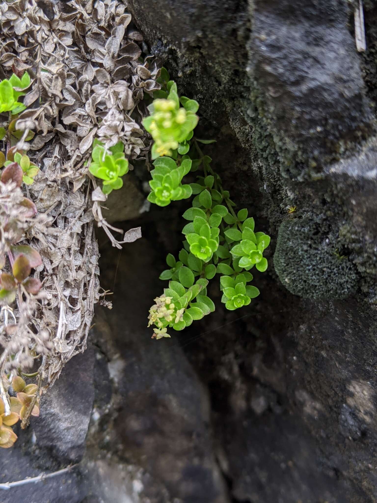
### Longest visible extent of the yellow-green flower cluster near <171, 122>? Use a full sentence.
Physically, the yellow-green flower cluster near <171, 122> is about 2.3 centimetres in length.

### At what distance from the camera does the moss clump near <311, 262> appear? Use a full sentence.
The scene depth at the moss clump near <311, 262> is 14.9 centimetres.

### Which one is physically bigger: the reddish-brown leaf near <27, 254>, or the moss clump near <311, 262>? Use a full sentence.
Going by longest dimension, the larger of the reddish-brown leaf near <27, 254> and the moss clump near <311, 262> is the moss clump.

